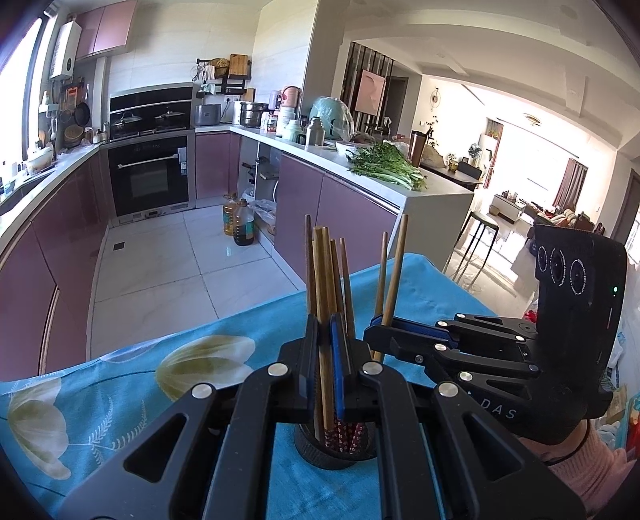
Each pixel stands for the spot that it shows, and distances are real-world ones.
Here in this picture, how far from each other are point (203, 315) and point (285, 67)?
1.909m

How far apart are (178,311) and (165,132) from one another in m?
1.520

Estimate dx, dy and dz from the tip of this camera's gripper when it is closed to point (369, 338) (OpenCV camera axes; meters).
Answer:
(0.032, 0.020, 0.028)

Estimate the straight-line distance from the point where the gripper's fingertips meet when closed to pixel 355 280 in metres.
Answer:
0.318

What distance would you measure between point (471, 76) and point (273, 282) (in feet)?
14.100

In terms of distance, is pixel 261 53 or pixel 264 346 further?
pixel 261 53

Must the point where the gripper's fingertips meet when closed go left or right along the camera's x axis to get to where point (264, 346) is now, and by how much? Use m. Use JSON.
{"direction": "left", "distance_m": 0.077}

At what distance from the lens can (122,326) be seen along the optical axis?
968mm

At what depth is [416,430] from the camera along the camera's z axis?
0.049 metres

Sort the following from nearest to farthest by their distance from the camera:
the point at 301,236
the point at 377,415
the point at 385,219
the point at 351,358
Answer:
the point at 377,415, the point at 351,358, the point at 385,219, the point at 301,236

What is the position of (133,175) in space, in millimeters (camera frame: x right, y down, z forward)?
(-1635, -710, 1569)

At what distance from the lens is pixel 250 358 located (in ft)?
0.952

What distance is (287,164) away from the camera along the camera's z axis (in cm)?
122.1

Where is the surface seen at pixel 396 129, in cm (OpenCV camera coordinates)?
(129.3, -226.0, 377.1)

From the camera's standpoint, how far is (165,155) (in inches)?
65.95

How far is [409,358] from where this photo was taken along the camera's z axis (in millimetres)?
134

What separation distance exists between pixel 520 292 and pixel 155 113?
4.053m

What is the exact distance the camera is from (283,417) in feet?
0.216

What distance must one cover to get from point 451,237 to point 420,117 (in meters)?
3.795

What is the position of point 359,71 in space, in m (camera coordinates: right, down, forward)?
(0.530, -2.683, 2.765)

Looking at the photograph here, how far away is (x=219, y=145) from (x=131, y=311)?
1.591 metres

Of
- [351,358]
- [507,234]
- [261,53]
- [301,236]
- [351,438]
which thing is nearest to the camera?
[351,358]

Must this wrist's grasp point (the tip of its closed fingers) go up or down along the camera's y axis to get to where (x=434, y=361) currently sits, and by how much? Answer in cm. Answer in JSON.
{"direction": "down", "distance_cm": 2.4}

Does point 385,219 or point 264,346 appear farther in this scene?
point 385,219

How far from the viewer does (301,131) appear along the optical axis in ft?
4.253

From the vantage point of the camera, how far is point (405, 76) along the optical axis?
3.301m
